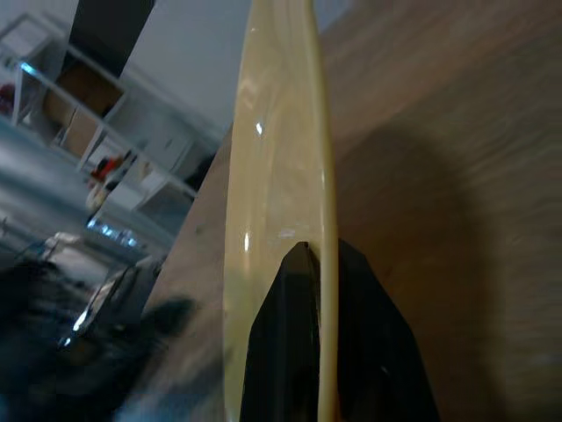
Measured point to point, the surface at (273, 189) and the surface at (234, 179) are 0.056 m apart.
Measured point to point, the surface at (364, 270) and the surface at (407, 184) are 0.116 m apart.
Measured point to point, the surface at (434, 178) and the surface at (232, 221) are 0.123 m apart.
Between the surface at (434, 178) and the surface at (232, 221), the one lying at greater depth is the surface at (232, 221).
